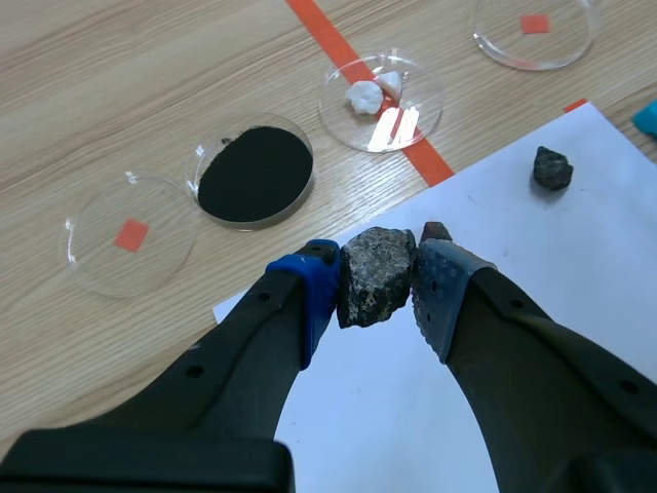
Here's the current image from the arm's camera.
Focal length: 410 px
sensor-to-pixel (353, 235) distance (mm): 263
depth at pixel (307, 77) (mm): 315
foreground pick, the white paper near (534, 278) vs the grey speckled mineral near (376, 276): grey speckled mineral
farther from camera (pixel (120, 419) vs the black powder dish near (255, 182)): black powder dish near (255, 182)
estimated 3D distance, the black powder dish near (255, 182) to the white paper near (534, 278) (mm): 190
